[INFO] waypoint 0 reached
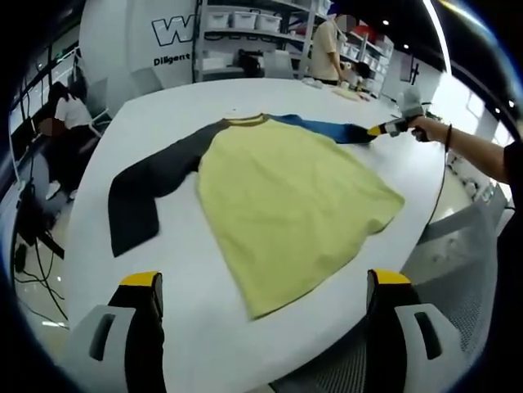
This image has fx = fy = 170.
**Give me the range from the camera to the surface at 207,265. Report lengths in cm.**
18.5 cm

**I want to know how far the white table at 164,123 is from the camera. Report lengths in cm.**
42.1 cm

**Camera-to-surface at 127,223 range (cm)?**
19.7 cm

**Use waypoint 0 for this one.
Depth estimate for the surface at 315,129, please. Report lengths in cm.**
45.7 cm

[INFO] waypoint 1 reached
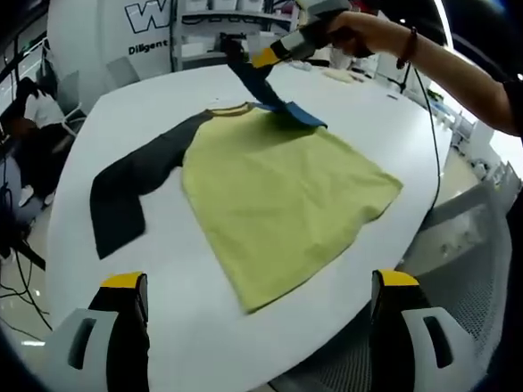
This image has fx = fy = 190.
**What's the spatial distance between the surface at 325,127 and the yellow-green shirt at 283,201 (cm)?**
27.5 cm

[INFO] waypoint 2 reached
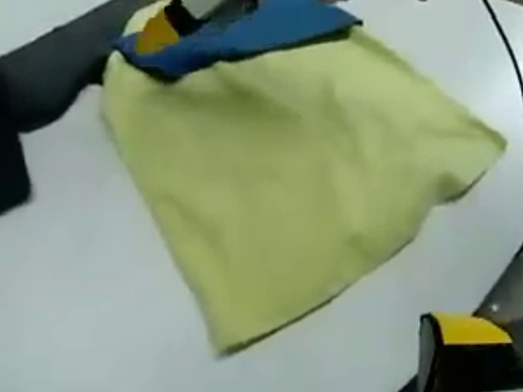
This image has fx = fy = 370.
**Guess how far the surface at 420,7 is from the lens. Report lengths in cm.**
57.7 cm

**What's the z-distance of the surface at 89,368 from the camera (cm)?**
16.8 cm

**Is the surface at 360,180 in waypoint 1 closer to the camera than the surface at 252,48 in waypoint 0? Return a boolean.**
true

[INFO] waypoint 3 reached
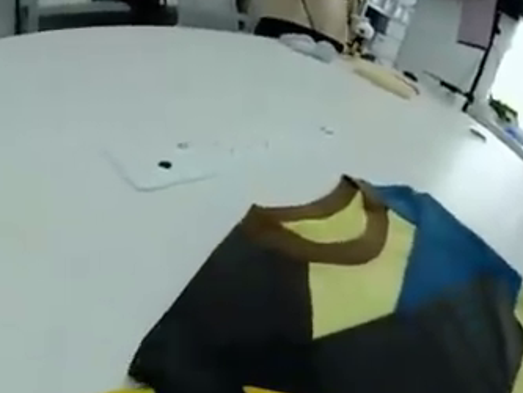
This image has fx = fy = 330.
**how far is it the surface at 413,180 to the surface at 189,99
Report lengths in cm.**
27.5 cm

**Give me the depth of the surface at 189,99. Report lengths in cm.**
35.3 cm

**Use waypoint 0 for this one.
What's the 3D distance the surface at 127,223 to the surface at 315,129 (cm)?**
49.4 cm

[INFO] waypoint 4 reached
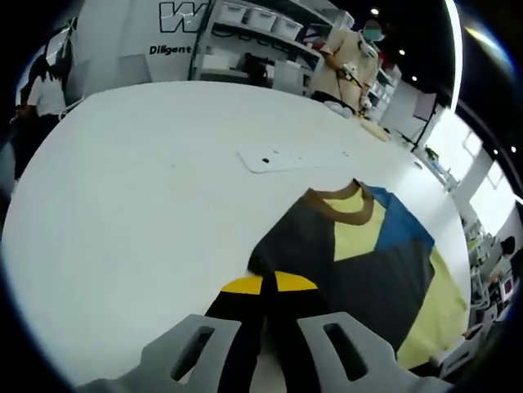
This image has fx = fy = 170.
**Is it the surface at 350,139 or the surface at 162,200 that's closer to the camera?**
the surface at 162,200

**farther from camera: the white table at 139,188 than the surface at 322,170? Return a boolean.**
false

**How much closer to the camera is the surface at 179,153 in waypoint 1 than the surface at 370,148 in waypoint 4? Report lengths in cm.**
20.1 cm

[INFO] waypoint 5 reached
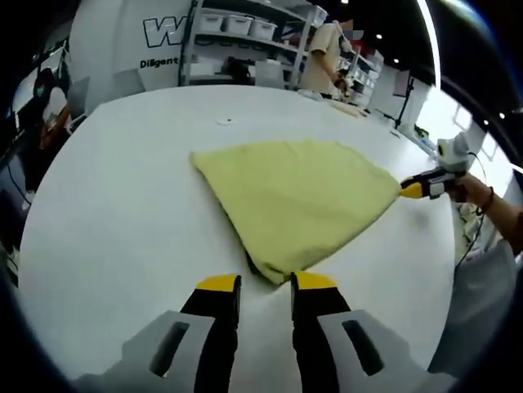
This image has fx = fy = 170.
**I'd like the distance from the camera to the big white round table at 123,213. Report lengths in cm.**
14.4 cm

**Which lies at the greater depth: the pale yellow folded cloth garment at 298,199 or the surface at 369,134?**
the surface at 369,134

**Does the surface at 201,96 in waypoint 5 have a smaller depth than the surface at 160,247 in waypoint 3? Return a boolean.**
false

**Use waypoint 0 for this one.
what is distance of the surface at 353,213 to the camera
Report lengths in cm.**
26.0 cm

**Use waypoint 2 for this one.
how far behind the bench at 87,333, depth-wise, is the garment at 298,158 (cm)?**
10.3 cm

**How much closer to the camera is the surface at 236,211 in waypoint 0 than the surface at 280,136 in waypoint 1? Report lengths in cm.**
13.9 cm

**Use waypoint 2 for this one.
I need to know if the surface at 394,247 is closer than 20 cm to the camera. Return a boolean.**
false

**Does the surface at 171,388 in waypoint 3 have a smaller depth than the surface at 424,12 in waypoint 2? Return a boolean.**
true

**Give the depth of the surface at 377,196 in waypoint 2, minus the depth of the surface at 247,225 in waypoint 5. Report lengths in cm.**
11.2 cm

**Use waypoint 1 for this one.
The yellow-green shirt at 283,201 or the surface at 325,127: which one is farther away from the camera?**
the surface at 325,127

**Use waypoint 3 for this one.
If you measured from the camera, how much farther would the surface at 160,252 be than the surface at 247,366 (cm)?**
4.3 cm

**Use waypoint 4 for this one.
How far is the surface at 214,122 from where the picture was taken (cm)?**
28.4 cm

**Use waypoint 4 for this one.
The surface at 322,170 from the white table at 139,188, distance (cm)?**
25.4 cm

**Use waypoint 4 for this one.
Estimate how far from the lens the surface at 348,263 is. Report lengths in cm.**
14.6 cm

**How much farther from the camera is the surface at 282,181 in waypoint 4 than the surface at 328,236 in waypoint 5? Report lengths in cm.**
3.8 cm

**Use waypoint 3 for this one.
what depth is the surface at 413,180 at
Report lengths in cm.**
37.5 cm

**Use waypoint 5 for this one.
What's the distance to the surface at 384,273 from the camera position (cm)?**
15.2 cm

